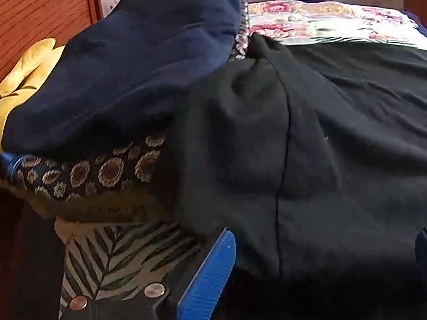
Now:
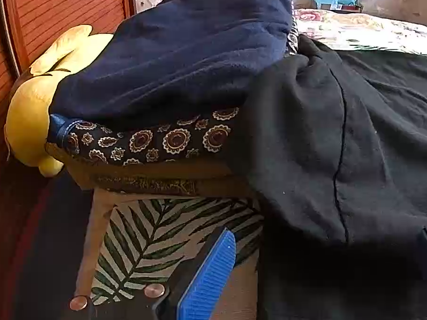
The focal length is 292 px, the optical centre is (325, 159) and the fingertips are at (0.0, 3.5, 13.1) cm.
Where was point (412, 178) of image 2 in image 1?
[368, 187]
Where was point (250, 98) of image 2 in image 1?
[175, 120]
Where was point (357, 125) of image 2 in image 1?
[303, 133]
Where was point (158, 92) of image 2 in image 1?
[90, 122]
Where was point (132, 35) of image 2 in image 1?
[76, 54]
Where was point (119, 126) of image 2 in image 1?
[62, 157]
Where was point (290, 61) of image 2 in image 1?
[226, 70]
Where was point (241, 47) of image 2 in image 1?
[175, 59]
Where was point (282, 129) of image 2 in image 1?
[211, 150]
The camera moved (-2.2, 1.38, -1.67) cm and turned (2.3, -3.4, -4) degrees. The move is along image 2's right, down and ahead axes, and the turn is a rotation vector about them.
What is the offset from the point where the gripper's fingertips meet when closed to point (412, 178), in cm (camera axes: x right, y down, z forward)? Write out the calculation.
Same point in image 1: (368, 187)
Lens distortion: too large to triangulate
Depth ≈ 19.8 cm
Right of the camera ≈ 6.1 cm
Down from the camera ≈ 1.3 cm
From the fingertips = (right, down, depth) - fingertips = (6.1, 1.3, 19.8) - (0.0, 3.5, 13.1) = (6.1, -2.2, 6.7) cm
If I closed now, would that point be between the fingertips? no
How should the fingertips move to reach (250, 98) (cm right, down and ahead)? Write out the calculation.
Same point in image 1: (175, 120)
Lens distortion: too large to triangulate
Depth ≈ 14.3 cm
Right of the camera ≈ -3.8 cm
Down from the camera ≈ -3.1 cm
From the fingertips = (right, down, depth) - fingertips = (-3.8, -3.1, 14.3) - (0.0, 3.5, 13.1) = (-3.8, -6.6, 1.2) cm
If I closed now, would that point be between the fingertips? no
